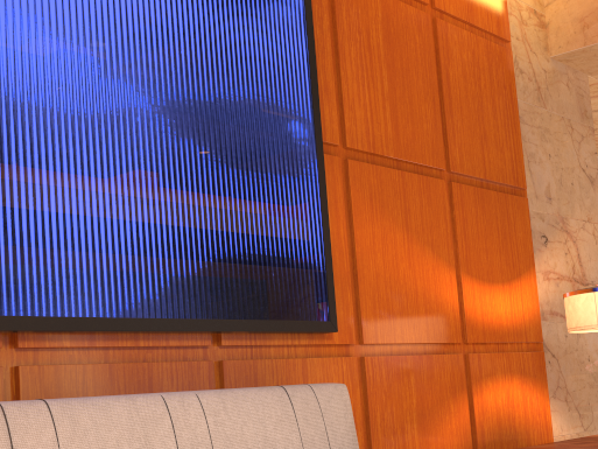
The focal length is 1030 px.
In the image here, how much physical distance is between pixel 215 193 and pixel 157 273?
1.31ft

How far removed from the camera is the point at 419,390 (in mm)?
4310

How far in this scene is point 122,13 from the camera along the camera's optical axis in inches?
130

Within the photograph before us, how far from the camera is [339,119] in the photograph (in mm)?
4229

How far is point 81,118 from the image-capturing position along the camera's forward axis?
10.1ft

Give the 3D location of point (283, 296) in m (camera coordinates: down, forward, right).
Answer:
(0.26, 3.66, -0.05)

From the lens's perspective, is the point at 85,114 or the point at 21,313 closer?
the point at 21,313

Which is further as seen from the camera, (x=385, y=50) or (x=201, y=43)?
(x=385, y=50)

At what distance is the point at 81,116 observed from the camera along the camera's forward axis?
10.1 feet

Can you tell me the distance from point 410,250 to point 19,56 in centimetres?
204

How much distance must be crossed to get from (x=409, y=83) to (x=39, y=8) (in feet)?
6.70

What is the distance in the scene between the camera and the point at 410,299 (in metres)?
4.37

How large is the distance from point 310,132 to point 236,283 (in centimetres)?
76

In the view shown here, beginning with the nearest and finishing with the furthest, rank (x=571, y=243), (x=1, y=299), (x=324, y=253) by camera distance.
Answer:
(x=1, y=299) → (x=324, y=253) → (x=571, y=243)

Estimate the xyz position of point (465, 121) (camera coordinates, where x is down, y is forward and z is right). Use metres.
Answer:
(-0.49, 4.99, 0.81)

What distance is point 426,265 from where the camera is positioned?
451cm

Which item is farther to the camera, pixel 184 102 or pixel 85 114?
pixel 184 102

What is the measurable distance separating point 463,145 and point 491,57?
636mm

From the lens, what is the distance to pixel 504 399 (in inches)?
191

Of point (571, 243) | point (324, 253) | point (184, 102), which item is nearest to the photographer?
point (184, 102)

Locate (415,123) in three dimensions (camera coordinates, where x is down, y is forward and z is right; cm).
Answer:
(-45, 464, 52)

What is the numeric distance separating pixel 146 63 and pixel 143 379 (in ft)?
3.30

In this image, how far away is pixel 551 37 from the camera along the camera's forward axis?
598cm
